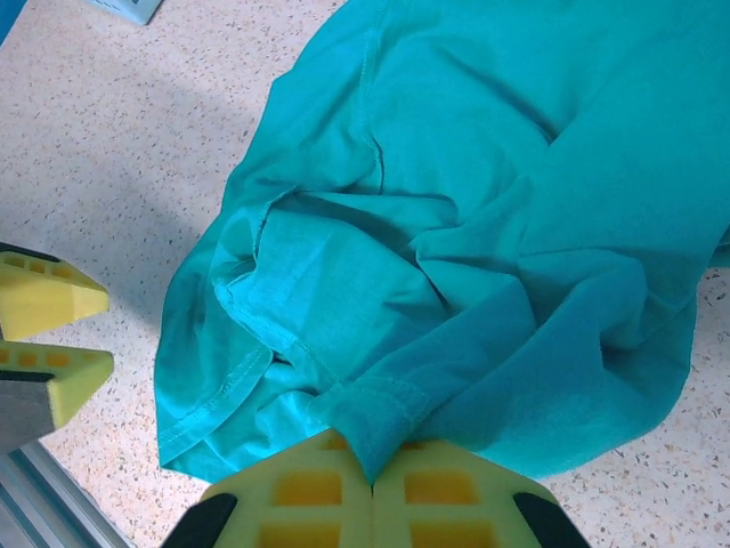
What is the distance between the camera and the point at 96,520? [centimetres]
Maybe 31.9 centimetres.
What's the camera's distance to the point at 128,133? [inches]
Around 15.8 inches.
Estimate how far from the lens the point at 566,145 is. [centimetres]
Roughly 23.0 centimetres from the viewpoint.
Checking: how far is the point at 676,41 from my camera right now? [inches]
Its depth is about 8.5 inches.
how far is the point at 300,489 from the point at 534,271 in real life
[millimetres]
Somewhere around 181 millimetres.
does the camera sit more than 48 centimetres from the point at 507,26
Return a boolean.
False
